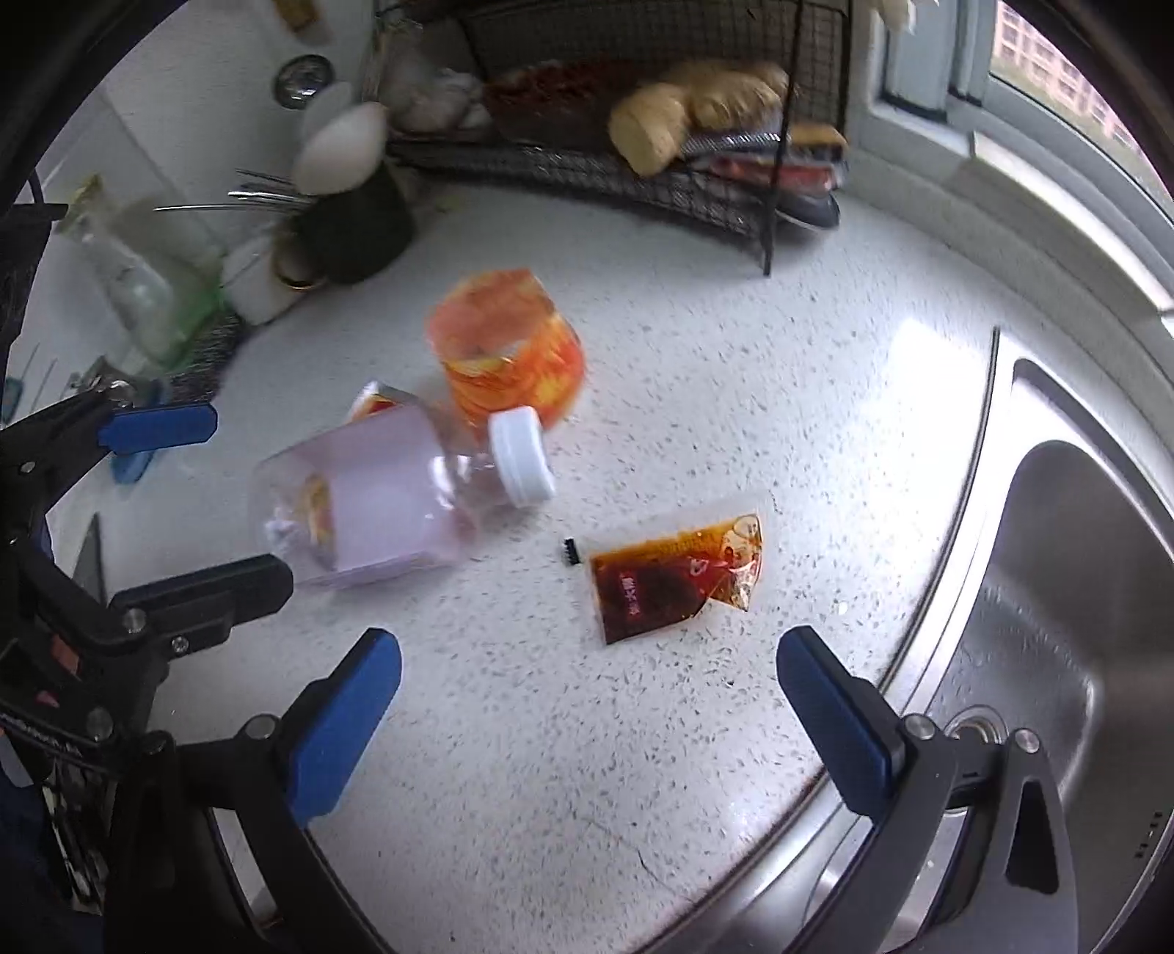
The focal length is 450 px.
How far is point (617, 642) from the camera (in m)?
0.163
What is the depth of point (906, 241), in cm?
21.3
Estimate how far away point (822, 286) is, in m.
0.209
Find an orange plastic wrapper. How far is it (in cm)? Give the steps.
Pixel: (499, 336)
Edge pixels: (447, 378), (570, 327)
Size in pixels = sqrt((570 - 447)**2 + (378 - 327)**2) = 133 px
Real size ~ 5.4 cm
Depth = focal length * real size / size in pixels = 450 * 5.4 / 133 = 18.3 cm
